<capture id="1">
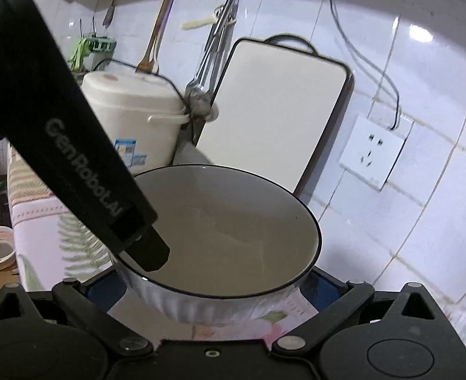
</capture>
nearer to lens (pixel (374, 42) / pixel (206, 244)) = pixel (206, 244)
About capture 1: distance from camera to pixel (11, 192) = 399mm
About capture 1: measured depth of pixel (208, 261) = 159mm
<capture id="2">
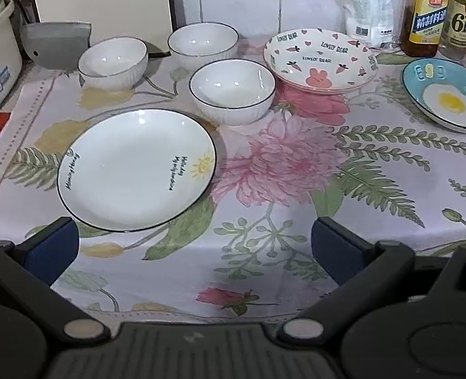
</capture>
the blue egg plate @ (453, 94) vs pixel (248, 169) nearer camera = pixel (248, 169)
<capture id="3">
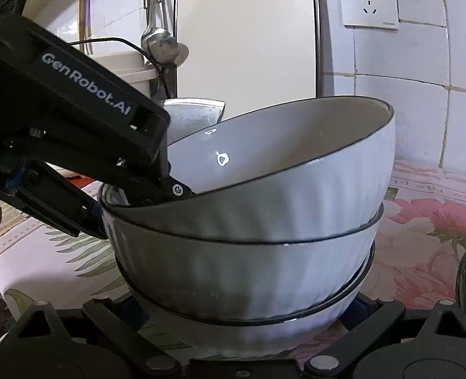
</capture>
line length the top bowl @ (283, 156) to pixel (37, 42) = 128mm
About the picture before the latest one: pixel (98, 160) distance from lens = 484mm
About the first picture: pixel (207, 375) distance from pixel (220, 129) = 537mm
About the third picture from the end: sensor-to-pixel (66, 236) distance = 362mm
